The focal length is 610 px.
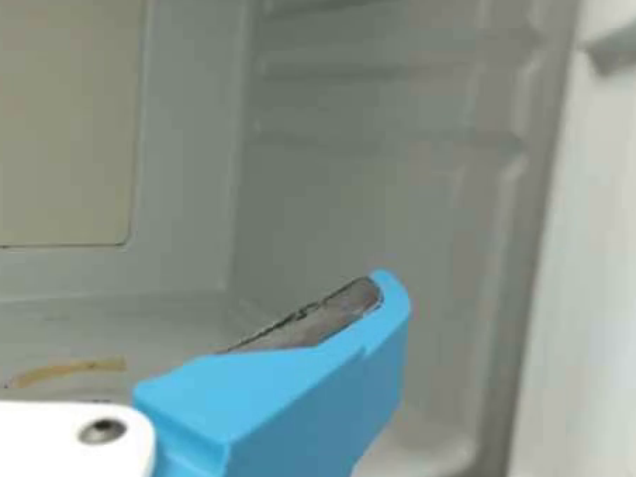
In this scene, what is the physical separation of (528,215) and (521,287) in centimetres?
3.2

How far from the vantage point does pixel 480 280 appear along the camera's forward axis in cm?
29.3

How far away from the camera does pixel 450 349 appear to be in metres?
0.310

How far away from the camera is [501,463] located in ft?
0.970

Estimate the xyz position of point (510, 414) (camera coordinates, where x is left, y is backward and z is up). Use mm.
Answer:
(-88, -292, -81)

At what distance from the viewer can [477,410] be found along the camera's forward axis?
0.295 m

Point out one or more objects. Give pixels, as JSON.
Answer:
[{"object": "petri dish", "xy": [66, 372]}]

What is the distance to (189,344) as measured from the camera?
0.433m

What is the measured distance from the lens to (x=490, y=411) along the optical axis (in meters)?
0.293

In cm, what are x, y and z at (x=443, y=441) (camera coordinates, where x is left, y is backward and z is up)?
(-6.0, -30.4, -9.7)

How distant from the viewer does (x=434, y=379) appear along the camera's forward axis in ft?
1.048

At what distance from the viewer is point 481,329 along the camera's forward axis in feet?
0.959
